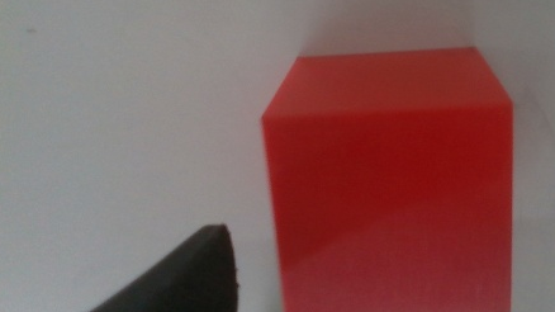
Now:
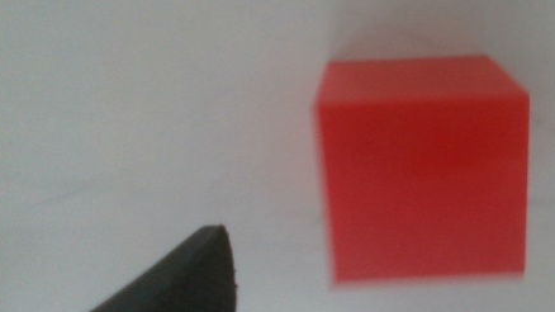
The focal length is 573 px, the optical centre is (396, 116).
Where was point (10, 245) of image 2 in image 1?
out of view
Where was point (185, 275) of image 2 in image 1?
on the gripper
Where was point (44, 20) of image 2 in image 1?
out of view
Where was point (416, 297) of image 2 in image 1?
out of view
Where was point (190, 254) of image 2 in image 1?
on the gripper
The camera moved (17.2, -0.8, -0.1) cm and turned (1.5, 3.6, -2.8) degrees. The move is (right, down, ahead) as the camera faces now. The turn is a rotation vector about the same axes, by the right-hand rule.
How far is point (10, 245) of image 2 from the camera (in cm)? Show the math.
Match in image 1: out of view, so can't triangulate
Estimated depth ≈ 17.7 cm
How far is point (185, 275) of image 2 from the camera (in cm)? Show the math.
Match in image 1: it moves with the camera, so can't triangulate
Estimated depth ≈ 9.5 cm
